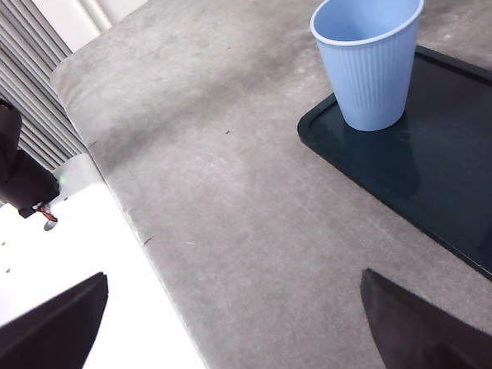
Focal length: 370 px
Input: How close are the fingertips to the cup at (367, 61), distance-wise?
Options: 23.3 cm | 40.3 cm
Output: 23.3 cm
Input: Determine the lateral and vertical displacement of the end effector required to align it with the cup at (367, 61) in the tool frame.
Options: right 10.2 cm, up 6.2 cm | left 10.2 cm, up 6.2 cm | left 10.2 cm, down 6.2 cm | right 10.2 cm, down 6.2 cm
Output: right 10.2 cm, up 6.2 cm
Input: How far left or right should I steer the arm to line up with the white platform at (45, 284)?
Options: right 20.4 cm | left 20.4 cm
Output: left 20.4 cm
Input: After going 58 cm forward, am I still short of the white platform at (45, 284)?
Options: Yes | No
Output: No
